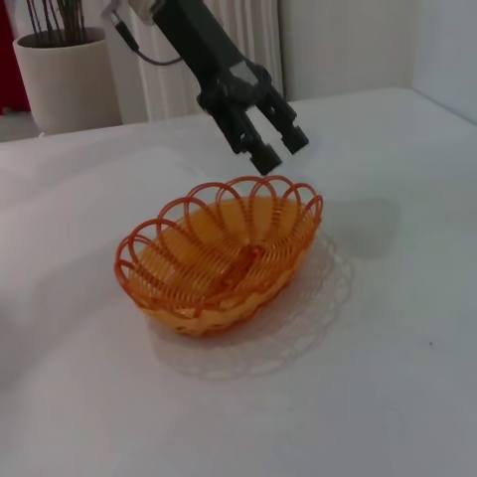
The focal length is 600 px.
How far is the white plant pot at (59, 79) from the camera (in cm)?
186.2
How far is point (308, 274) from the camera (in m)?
0.46
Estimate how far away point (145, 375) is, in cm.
37.0
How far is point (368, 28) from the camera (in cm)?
135.9
